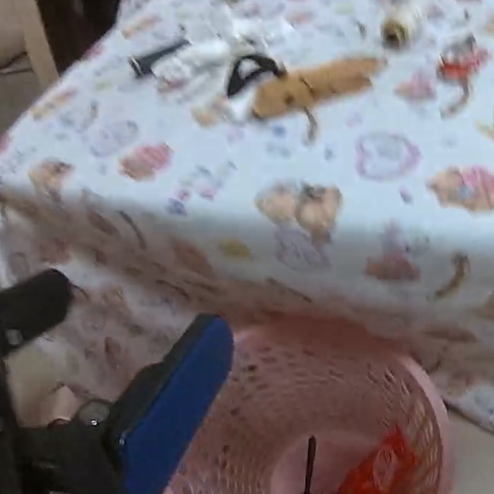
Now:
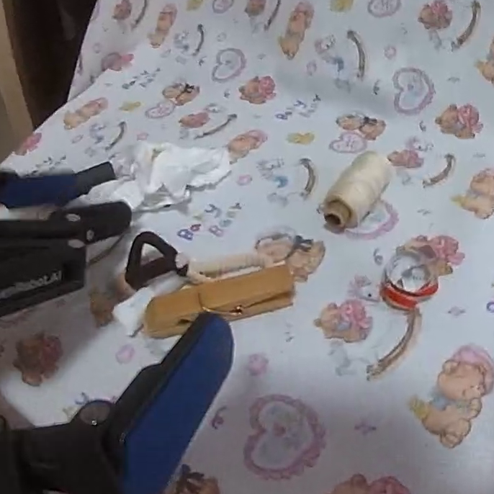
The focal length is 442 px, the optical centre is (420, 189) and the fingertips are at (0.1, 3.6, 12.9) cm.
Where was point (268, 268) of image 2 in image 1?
[353, 60]
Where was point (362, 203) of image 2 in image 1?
[411, 27]
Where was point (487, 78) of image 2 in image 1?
out of view
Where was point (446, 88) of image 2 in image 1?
out of view
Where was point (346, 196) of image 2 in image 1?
[399, 20]
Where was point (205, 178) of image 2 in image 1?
[276, 33]
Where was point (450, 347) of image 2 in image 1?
out of view
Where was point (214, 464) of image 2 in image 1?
[332, 180]
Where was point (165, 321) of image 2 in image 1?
[274, 97]
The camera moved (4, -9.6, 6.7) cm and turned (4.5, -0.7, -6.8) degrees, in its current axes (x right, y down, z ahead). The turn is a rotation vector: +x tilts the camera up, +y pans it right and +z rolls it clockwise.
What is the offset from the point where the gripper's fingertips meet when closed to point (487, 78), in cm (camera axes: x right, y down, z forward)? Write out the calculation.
In image 1: out of view, so can't triangulate
Estimated depth ≈ 32.6 cm
Right of the camera ≈ 5.1 cm
Down from the camera ≈ -8.4 cm
From the fingertips = (right, down, depth) − fingertips = (5.1, -8.4, 32.6) − (0.1, 3.6, 12.9) = (5.0, -12.0, 19.7) cm
Is that point where the fingertips would close? no
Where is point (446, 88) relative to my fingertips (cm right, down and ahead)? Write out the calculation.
In image 1: out of view, so can't triangulate
Estimated depth ≈ 32.9 cm
Right of the camera ≈ 2.0 cm
Down from the camera ≈ -7.7 cm
From the fingertips = (right, down, depth) − fingertips = (2.0, -7.7, 32.9) − (0.1, 3.6, 12.9) = (1.9, -11.3, 20.0) cm
Is that point where the fingertips would close? no
